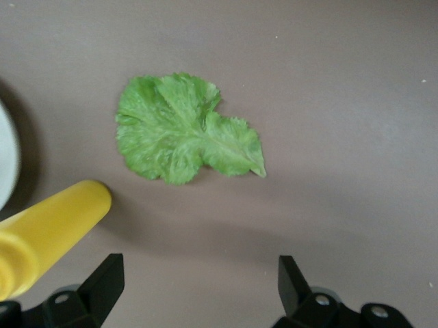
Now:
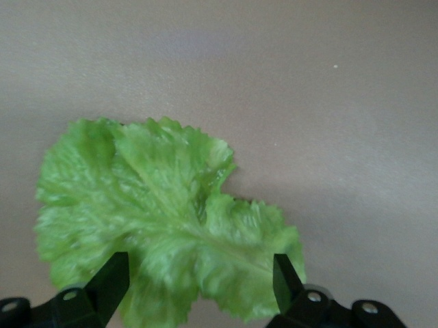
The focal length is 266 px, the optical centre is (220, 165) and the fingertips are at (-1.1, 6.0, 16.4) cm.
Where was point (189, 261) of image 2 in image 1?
[198, 149]
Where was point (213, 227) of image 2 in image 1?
[210, 131]
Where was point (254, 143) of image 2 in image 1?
[231, 85]
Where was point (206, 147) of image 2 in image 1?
[204, 88]
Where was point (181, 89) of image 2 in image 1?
[189, 56]
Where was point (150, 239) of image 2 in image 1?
[177, 140]
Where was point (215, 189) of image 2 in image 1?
[210, 111]
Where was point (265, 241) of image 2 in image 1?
[238, 139]
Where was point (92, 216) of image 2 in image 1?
[146, 129]
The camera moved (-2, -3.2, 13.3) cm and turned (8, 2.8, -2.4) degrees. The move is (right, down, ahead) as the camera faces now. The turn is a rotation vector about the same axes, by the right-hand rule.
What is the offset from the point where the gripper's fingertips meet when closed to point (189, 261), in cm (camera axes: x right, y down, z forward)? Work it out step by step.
Same point in image 1: (198, 149)
Lens distortion: small
With the camera's turn undone = (198, 149) rotated by (-8, -2.8, 2.4) degrees = (185, 185)
Parallax in y = 185 − 261 = -76 px
Pixels from centre = 185 − 165 = 20 px
Depth = (focal length × move down − pixels from centre × move ahead) / parallax = (266 × (-3.2) − 20 × 13.3) / (-76) = (-851.2 − 266) / (-76) = -1117.2 / (-76) = 14.7 cm
Right of the camera = (x − centre x) × depth / focal length = (189 − 220) × 14.7 / 266 = -1.7 cm
Down from the camera = (y − centre y) × depth / focal length = (261 − 165) × 14.7 / 266 = 5.3 cm
From the fingertips = (right, down, depth) − fingertips = (-1.7, 5.3, 14.7) − (-1.1, 6.0, 16.4) = (-0.6, -0.7, -1.7) cm
Between the fingers? yes
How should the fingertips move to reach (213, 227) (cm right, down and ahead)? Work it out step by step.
Same point in image 1: (210, 131)
Lens distortion: small
With the camera's turn undone = (210, 131) rotated by (-8, -2.8, 2.4) degrees = (198, 168)
Parallax in y = 168 − 227 = -59 px
Pixels from centre = 168 − 165 = 3 px
Depth = (focal length × move down − pixels from centre × move ahead) / parallax = (266 × (-3.2) − 3 × 13.3) / (-59) = (-851.2 − 39.9) / (-59) = -891.1 / (-59) = 15.1 cm
Right of the camera = (x − centre x) × depth / focal length = (213 − 220) × 15.1 / 266 = -0.4 cm
Down from the camera = (y − centre y) × depth / focal length = (227 − 165) × 15.1 / 266 = 3.5 cm
From the fingertips = (right, down, depth) − fingertips = (-0.4, 3.5, 15.1) − (-1.1, 6.0, 16.4) = (0.7, -2.5, -1.3) cm
Between the fingers? no
